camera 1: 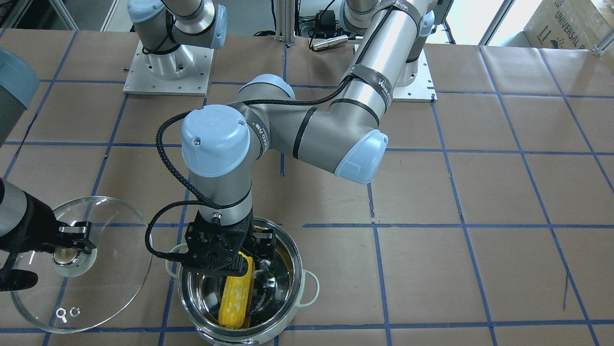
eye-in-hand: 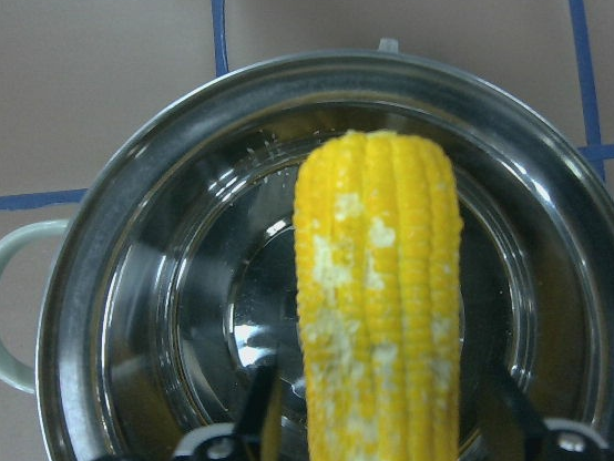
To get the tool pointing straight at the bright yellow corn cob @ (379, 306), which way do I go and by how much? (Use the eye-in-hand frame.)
That's 0.1 cm right and 2.5 cm up.

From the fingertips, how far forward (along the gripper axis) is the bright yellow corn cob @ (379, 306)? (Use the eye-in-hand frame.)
0.6 cm in the pointing direction.

